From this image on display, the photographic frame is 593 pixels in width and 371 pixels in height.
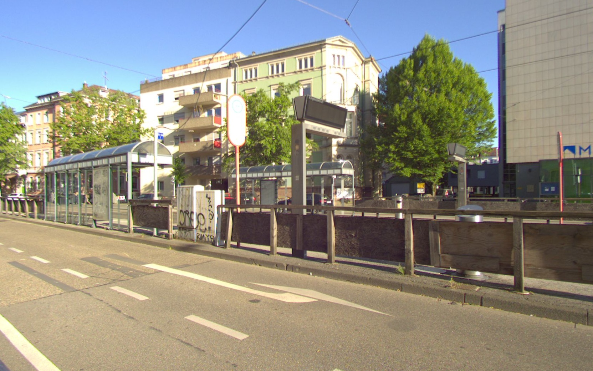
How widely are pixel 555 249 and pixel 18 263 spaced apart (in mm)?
9441

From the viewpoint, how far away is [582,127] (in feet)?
104

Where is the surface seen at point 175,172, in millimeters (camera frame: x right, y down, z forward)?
(-13186, -1404, 37937)

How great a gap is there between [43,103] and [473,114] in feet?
209

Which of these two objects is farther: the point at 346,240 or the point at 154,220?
the point at 154,220

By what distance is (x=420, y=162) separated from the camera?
105 feet

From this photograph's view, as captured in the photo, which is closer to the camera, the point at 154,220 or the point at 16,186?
the point at 154,220

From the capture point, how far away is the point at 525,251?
4655 millimetres

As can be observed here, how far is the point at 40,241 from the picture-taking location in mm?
10406

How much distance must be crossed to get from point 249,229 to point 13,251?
6157 millimetres

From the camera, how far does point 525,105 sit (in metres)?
34.3

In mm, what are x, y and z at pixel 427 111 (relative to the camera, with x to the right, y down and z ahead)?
(10557, -5828, 29639)

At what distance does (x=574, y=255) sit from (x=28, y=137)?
7318 centimetres

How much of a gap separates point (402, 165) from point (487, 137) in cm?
1118

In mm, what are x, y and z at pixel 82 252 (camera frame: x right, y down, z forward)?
(-5278, 1587, 8438)

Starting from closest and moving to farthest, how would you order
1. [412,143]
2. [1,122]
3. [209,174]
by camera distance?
[412,143] → [209,174] → [1,122]

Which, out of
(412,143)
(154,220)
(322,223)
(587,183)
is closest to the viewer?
(322,223)

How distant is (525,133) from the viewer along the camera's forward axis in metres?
34.3

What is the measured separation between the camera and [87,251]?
334 inches

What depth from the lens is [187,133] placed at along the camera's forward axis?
4316cm

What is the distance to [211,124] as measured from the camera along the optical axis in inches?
1568

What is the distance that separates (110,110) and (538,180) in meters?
48.9

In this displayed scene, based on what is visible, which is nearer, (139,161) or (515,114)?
(139,161)
